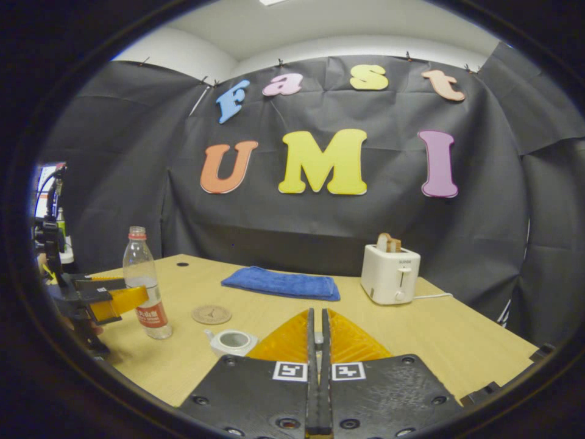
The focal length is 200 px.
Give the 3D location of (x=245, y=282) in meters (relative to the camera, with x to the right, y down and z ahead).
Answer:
(-0.154, 0.226, 0.588)

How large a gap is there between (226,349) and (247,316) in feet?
0.748

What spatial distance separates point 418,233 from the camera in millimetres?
630

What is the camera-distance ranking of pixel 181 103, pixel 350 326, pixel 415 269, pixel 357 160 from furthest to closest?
pixel 181 103, pixel 357 160, pixel 415 269, pixel 350 326

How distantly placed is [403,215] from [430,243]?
17.1 cm

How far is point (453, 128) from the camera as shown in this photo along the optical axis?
52.6 cm

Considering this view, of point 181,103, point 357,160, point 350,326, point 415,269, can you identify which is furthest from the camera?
point 181,103

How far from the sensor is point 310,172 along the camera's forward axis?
788mm

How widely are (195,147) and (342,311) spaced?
1.197 metres

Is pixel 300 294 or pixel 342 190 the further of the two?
pixel 342 190

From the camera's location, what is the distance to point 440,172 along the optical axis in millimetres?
567

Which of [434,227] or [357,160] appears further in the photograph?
[357,160]

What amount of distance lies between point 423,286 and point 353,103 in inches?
37.37

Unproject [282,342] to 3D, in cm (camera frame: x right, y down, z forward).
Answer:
(-0.9, 8.0, 9.3)

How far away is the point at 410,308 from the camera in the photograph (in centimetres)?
41.1

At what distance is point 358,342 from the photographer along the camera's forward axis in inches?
3.39

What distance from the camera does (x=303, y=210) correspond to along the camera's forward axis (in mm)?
784

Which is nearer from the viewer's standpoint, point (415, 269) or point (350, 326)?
point (350, 326)

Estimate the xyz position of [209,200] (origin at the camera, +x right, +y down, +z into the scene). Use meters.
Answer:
(-0.422, -0.106, 0.926)

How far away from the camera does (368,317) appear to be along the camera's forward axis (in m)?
0.397

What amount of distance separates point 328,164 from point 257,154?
35.4 cm

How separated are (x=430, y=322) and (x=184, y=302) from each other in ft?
2.052

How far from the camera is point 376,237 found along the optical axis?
2.263 ft
